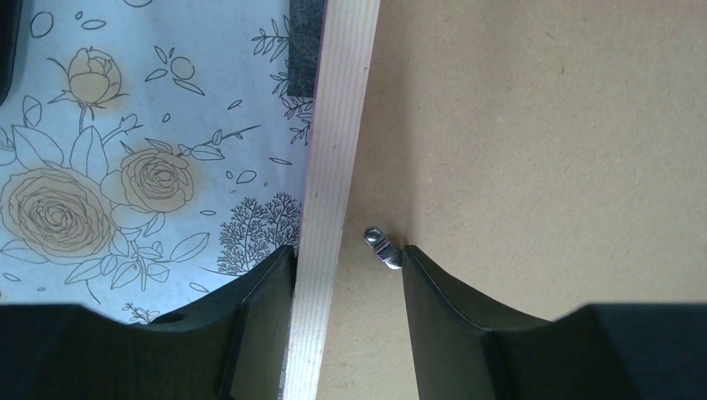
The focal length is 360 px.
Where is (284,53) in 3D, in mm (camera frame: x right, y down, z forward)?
(-25, -53, 126)

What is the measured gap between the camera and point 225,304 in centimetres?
8.3

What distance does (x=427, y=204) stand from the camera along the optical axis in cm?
15.3

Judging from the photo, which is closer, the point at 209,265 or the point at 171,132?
the point at 171,132

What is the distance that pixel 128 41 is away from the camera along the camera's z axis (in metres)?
0.12

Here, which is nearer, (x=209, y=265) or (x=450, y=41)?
(x=450, y=41)

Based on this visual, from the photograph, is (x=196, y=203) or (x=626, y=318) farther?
(x=196, y=203)

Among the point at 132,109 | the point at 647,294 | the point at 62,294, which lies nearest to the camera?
the point at 132,109

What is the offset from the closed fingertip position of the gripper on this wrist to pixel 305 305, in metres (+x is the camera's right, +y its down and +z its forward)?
(-0.019, 0.024, 0.002)

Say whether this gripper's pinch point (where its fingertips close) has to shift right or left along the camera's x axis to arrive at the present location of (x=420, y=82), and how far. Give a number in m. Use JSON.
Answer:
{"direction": "right", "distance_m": 0.027}

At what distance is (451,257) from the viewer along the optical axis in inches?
6.44

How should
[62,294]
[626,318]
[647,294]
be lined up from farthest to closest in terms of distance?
[647,294] > [62,294] > [626,318]

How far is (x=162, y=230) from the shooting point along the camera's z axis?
0.15 meters

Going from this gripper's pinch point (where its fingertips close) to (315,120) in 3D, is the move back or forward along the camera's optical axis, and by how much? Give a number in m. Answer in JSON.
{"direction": "back", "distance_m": 0.022}

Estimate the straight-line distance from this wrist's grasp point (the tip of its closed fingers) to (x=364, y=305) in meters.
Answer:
0.04

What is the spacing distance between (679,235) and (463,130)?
12.6cm

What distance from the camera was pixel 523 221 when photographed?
0.16 meters

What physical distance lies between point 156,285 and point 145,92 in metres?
0.08

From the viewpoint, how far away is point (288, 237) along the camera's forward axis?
6.09 inches

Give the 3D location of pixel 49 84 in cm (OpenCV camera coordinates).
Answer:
(-10.3, -4.0, 12.0)

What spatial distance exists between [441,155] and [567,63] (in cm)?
5.9

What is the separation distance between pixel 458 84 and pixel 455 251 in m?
0.07

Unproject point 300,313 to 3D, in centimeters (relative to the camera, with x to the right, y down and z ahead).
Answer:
(-2.3, 4.7, 15.2)

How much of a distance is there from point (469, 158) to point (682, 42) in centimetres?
9.2

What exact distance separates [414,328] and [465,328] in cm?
5.6

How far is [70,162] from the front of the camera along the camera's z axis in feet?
0.43

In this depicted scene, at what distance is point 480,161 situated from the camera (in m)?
0.15
